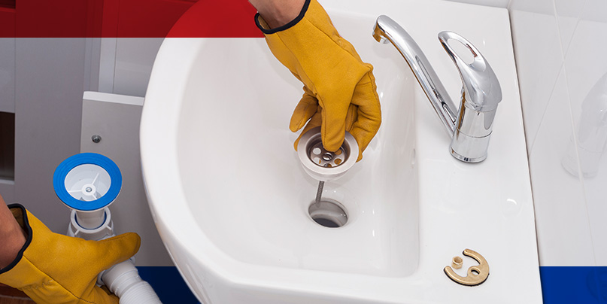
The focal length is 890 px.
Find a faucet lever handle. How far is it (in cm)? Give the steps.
Pixel: (474, 75)
Edge pixels: (448, 31), (493, 110)
Apparent size = sqrt((493 - 448)**2 + (110 - 31)**2) = 91 px
Real size ~ 9.7 cm
Distance from the camera = focal length * real size / apparent size = 890 * 9.7 / 91 = 94.9 cm
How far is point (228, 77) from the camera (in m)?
1.136
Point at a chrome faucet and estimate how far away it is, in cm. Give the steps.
Pixel: (472, 90)
Edge pixels: (382, 15), (489, 137)
Apparent size = sqrt((489 - 382)**2 + (137 - 15)**2) = 162 px
Real size ~ 18.0 cm
Distance from the camera = focal length * real size / apparent size = 890 * 18.0 / 162 = 98.9 cm
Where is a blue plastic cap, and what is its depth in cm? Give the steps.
Pixel: (84, 161)
Edge pixels: (53, 182), (122, 180)
Apparent size = sqrt((122 - 53)**2 + (182 - 180)**2) = 69 px
Real size ~ 8.5 cm
Distance from the camera = focal length * real size / apparent size = 890 * 8.5 / 69 = 109.6 cm
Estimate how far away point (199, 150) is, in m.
1.055
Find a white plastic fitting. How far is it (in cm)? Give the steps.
Pixel: (91, 224)
Edge pixels: (68, 226), (113, 224)
Apparent size = sqrt((113 - 68)**2 + (226 - 224)**2) = 45 px
Real size ~ 5.8 cm
Distance from the camera = focal length * real size / apparent size = 890 * 5.8 / 45 = 114.7 cm
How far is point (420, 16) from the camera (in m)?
1.173
